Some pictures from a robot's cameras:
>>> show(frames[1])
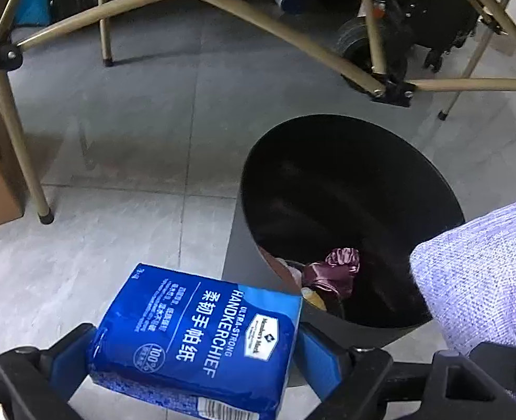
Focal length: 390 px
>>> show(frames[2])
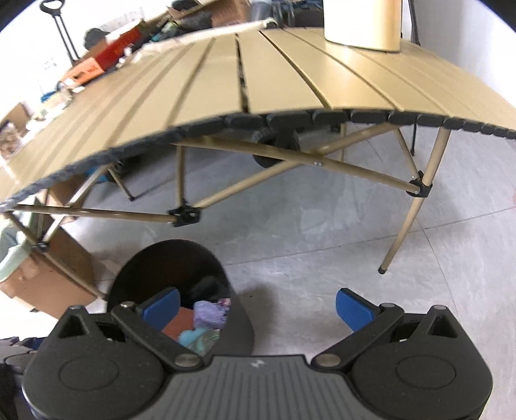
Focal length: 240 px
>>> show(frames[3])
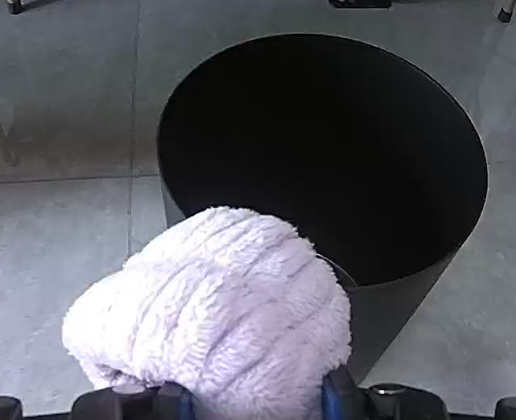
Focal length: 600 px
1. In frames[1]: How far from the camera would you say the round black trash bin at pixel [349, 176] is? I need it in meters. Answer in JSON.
{"result_m": 0.438}
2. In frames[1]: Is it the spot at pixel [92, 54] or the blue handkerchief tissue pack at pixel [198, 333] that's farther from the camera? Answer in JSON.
{"result": "spot at pixel [92, 54]"}
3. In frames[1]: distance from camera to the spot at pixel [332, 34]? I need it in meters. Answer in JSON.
{"result_m": 1.040}
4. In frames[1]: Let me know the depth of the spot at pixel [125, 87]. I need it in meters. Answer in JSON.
{"result_m": 0.755}
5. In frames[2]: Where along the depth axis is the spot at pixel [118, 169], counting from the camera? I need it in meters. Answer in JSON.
{"result_m": 0.777}
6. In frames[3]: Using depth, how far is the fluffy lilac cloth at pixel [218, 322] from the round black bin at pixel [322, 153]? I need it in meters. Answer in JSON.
{"result_m": 0.411}
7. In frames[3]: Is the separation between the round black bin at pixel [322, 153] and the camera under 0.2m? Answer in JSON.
{"result": false}
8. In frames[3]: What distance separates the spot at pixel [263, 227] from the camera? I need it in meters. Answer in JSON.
{"result_m": 0.147}
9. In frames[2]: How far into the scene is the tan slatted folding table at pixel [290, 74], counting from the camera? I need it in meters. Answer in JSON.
{"result_m": 0.201}
